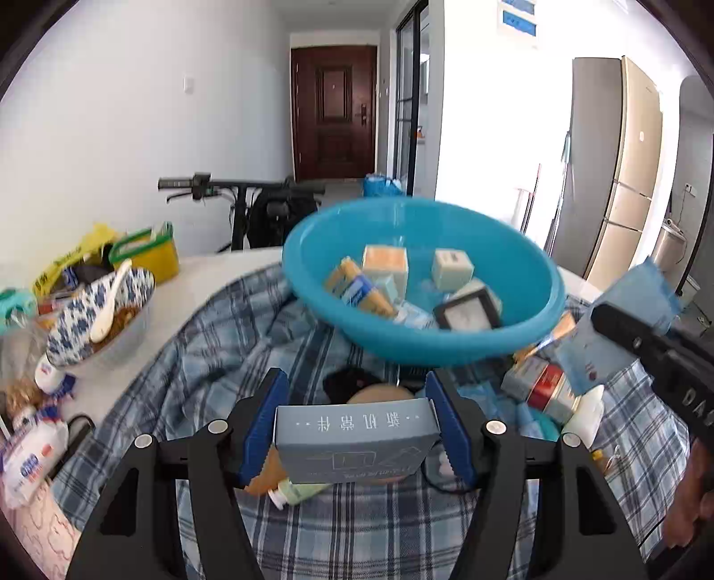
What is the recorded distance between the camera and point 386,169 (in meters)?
3.057

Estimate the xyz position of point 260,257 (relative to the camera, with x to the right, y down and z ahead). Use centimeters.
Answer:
(-18.0, -8.2, 48.8)

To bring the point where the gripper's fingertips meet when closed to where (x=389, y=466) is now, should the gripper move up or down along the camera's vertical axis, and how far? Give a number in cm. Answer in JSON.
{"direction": "down", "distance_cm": 3.5}

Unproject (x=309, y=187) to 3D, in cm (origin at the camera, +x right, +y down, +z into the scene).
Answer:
(-13.8, -33.6, 75.2)

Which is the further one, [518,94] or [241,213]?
[518,94]

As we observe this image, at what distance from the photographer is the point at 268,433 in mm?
86

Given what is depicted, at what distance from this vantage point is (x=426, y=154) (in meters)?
1.526

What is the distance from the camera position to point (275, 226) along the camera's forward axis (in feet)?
3.768

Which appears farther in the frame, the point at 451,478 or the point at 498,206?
the point at 498,206

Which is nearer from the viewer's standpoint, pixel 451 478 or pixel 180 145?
pixel 451 478

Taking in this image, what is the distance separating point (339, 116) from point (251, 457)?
426.4 cm

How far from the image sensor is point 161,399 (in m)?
0.208

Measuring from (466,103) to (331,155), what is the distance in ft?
9.744

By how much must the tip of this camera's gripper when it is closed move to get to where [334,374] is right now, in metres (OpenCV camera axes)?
(-0.020, 0.030, 0.109)

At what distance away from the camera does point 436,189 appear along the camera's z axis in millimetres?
1460

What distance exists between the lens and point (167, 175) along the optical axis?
843 millimetres

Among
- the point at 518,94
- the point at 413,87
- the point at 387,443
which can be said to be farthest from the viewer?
the point at 413,87

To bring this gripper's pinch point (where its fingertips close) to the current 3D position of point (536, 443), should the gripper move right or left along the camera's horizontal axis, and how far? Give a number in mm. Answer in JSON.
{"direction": "right", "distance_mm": 57}

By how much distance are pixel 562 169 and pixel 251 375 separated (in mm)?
2048

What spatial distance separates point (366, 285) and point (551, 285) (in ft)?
0.707

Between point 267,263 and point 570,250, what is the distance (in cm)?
187.3

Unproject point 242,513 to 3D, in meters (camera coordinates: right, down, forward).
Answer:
(-0.092, 0.171, 0.157)

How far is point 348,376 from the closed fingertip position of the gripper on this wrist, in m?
0.109

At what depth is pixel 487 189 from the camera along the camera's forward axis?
144.8cm

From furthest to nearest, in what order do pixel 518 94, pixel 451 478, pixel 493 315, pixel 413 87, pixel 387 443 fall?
1. pixel 413 87
2. pixel 518 94
3. pixel 493 315
4. pixel 451 478
5. pixel 387 443

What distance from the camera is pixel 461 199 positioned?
1.491 metres

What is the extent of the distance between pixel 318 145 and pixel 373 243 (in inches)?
154.15
